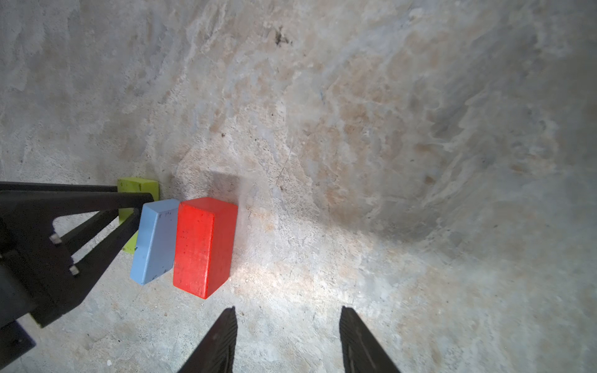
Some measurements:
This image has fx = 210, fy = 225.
Q1. Which of the light blue block at (156, 240) and the red block at (206, 227) is closer to the fingertips?
A1. The red block is the nearer one.

Q2. State the gripper-frame displacement from the fingertips to the lime green block at (129, 184).
A2. Shift 127 mm left, 22 mm up and 98 mm forward.

